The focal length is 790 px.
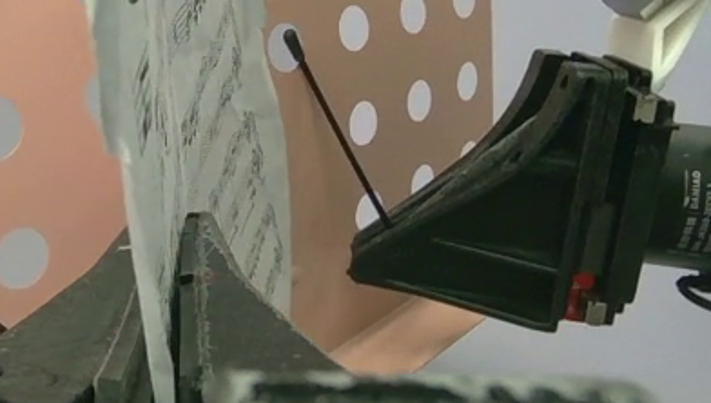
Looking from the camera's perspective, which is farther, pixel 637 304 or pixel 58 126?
pixel 637 304

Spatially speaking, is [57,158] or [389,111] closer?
[57,158]

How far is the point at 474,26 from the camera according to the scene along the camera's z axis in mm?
419

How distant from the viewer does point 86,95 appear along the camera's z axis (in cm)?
24.3

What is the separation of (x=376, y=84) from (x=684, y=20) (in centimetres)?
12.5

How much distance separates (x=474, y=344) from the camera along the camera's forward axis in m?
1.04

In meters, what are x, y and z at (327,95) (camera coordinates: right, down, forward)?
(-0.013, -0.046, 0.340)

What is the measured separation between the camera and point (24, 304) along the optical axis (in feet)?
0.77

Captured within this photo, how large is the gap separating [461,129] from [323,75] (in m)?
0.12

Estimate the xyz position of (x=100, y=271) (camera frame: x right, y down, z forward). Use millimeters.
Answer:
(-35, 10, 104)

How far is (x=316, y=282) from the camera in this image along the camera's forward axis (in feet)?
1.15

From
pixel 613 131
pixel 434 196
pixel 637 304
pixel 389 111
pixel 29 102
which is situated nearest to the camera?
pixel 29 102

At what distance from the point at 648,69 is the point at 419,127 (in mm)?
120

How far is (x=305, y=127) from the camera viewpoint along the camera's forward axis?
1.089 feet

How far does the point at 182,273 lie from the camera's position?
0.334 feet

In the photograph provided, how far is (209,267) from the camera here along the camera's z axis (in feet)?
0.36

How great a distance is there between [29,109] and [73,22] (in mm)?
32

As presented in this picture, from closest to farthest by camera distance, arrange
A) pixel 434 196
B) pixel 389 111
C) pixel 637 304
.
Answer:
pixel 434 196 < pixel 389 111 < pixel 637 304

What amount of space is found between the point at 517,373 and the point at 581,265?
0.73m

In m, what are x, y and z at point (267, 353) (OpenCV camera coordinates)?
(-0.009, 0.015, 0.082)

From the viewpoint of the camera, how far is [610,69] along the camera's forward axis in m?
0.30

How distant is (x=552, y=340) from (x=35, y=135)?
83.3cm
